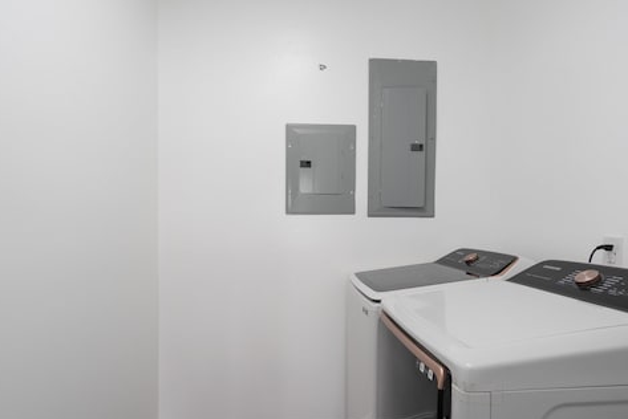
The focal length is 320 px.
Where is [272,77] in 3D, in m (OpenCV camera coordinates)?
(-0.22, -0.71, 1.75)

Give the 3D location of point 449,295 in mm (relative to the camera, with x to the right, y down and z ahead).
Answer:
(433, 273, 982)

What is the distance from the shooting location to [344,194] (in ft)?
5.79

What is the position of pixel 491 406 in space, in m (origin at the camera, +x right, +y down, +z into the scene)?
(0.34, 0.38, 0.59)

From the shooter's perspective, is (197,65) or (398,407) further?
(197,65)

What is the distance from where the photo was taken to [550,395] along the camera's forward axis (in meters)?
0.60

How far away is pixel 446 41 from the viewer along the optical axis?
1.79 meters

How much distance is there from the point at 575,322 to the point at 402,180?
1170 mm

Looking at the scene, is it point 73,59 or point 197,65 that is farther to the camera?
point 197,65

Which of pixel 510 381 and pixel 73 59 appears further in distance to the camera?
pixel 73 59

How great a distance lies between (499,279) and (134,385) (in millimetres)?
1653

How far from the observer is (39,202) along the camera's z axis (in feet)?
3.13

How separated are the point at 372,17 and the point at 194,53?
0.98 metres

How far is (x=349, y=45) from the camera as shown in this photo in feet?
5.81

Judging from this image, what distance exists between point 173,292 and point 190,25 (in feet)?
4.65

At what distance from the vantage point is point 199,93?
68.8 inches

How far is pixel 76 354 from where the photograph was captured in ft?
3.54

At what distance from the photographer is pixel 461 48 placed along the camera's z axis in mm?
1798

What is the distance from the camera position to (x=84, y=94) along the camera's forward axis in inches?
45.7

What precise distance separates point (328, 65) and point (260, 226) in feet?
3.14

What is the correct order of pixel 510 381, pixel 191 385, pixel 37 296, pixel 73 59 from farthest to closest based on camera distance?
pixel 191 385 → pixel 73 59 → pixel 37 296 → pixel 510 381

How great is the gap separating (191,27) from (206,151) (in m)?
0.66

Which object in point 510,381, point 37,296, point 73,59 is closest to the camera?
point 510,381
